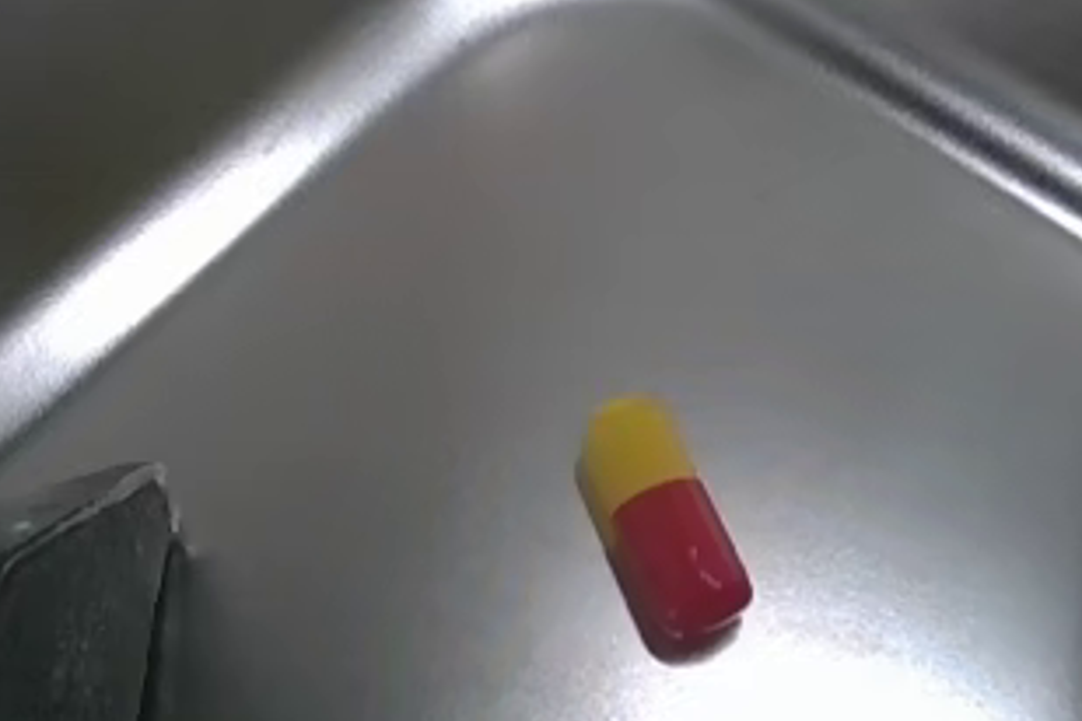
The camera sees the red-yellow capsule at a depth of 0.10 m.
The maximum extent of the red-yellow capsule is roughly 0.02 m.
